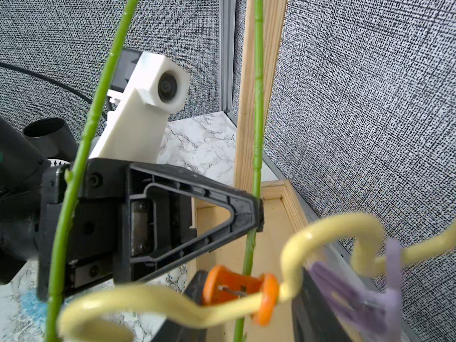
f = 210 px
Side of the stem @ column 74, row 177 with respect to the end effector: left or right?
A. left B. right
A

Compared with the jaws, is the orange clip @ column 218, row 291 on the left or the right?
A. right B. left
B

The stem @ column 74, row 177 is how far from the camera?
A. 5 cm B. 10 cm
B

Along the viewing direction, how far away is the orange clip @ column 218, row 291?
A. 8 cm B. 14 cm
A

